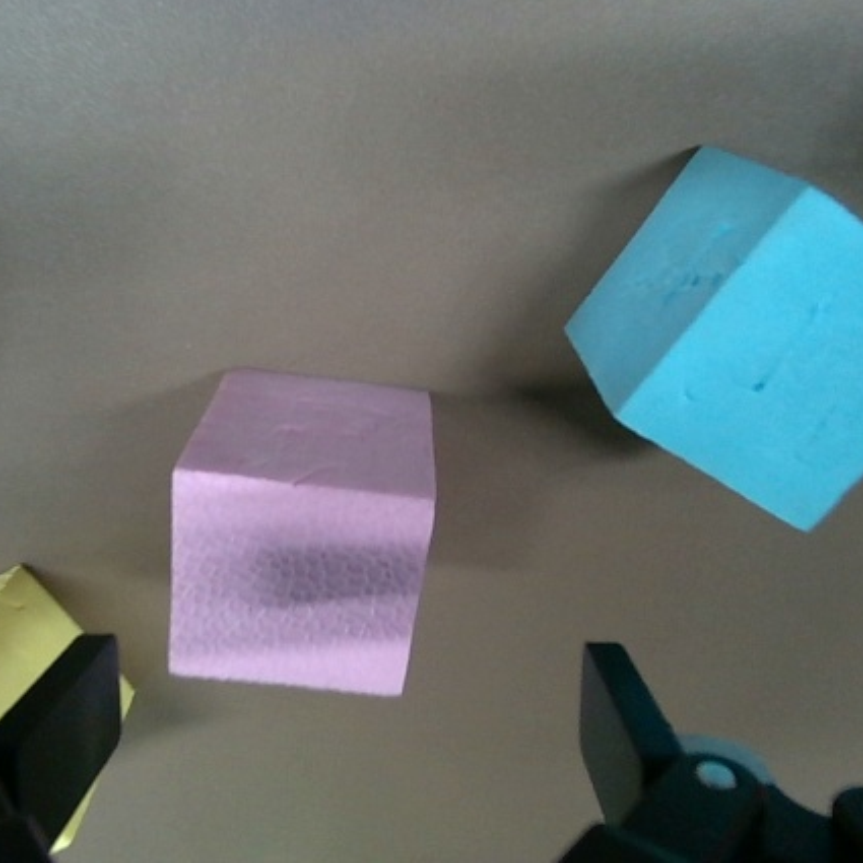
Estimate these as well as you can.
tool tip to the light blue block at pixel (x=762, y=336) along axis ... 0.008 m
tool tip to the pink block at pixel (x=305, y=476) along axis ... 0.019 m
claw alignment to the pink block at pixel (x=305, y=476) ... 0.011 m to the left and 0.040 m up
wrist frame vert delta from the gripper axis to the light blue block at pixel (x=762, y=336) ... 0.072 m up
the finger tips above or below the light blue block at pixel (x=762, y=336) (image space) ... below
